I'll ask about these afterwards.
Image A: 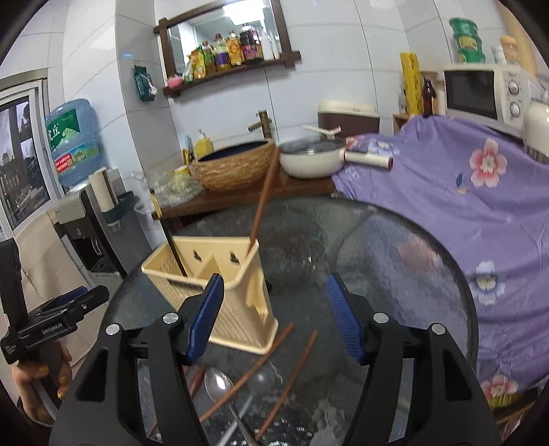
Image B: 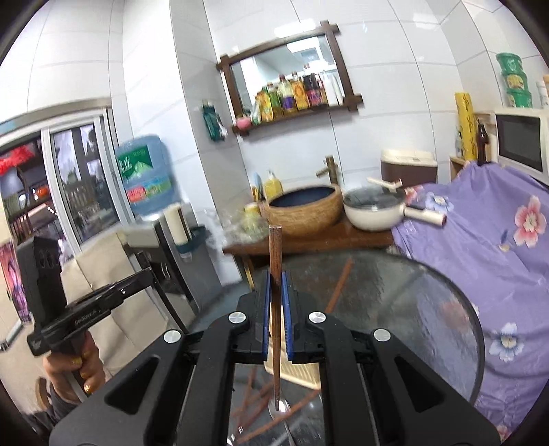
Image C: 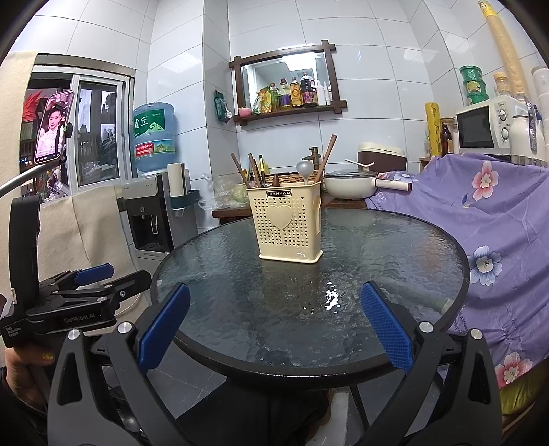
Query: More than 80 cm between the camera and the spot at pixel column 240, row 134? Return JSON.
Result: {"result": true}
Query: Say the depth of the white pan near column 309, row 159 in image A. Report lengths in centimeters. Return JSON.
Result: {"result_cm": 71.2}
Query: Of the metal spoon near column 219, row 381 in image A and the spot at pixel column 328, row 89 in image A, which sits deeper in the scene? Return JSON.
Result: {"result": "spot at pixel column 328, row 89 in image A"}
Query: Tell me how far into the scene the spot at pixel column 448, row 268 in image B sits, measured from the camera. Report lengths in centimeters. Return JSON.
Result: {"result_cm": 51.3}
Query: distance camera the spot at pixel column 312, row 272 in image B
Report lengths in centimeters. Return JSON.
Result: {"result_cm": 68.0}
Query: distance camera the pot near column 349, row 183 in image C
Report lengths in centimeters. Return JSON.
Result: {"result_cm": 90.5}
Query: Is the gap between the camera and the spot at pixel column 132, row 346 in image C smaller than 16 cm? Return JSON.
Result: {"result": true}
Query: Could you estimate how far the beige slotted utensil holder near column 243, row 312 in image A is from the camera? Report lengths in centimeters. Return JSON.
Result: {"result_cm": 20.4}
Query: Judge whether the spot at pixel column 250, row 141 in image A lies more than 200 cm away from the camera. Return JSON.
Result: {"result": false}
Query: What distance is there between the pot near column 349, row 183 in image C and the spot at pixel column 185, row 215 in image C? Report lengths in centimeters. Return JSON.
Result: {"result_cm": 88.2}
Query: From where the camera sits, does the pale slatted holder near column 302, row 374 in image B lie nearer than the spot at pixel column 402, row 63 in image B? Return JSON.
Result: {"result": true}
